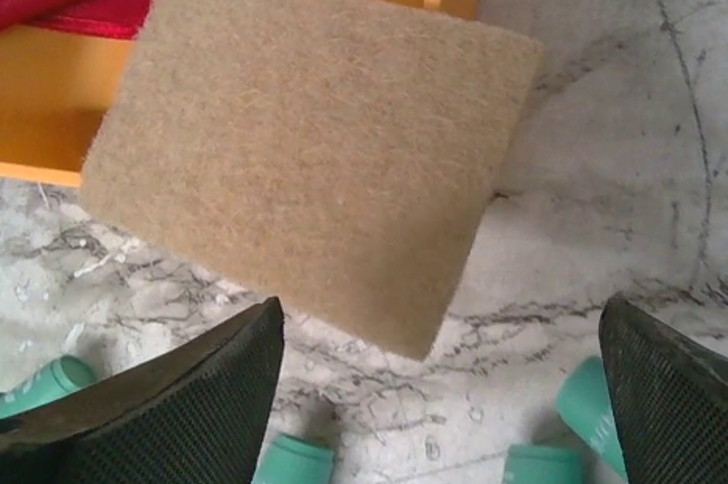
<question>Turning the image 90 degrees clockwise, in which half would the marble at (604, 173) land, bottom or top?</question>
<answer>bottom</answer>
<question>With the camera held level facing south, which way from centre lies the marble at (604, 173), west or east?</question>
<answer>west</answer>
